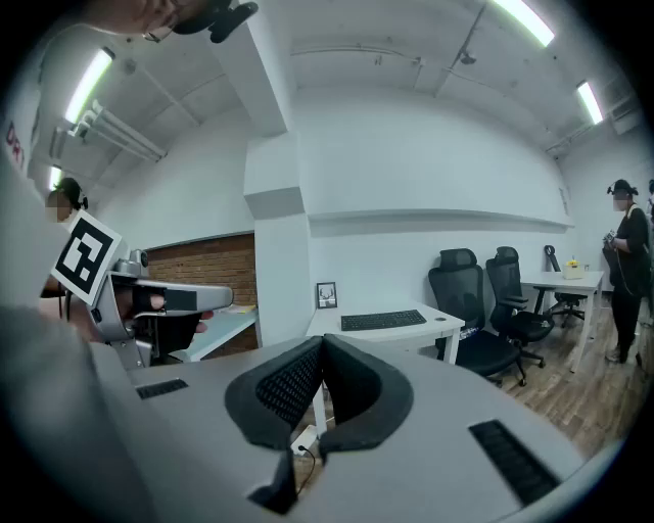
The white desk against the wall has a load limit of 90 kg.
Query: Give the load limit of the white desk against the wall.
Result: 90 kg
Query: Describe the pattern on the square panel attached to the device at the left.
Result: It has a blocky black-and-white pattern, like a fiducial marker, with a white border.
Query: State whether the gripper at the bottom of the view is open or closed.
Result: The gripper's dark jaws are parted, with a gap between them, so it is open.
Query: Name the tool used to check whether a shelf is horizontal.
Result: A spirit level
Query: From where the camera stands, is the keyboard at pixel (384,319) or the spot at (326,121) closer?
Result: The keyboard at pixel (384,319).
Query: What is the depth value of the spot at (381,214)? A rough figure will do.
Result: 1.19 meters.
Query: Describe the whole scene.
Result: This is a wide fisheye view of a white-walled room with light desks, black office chairs and a wood-look floor. A person on the left is holding a gripper-like device with a black-and-white marker on it, and another person in dark clothes stands on the right. Dark gripper jaws are in the foreground, and long bright lights hang from the ceiling.
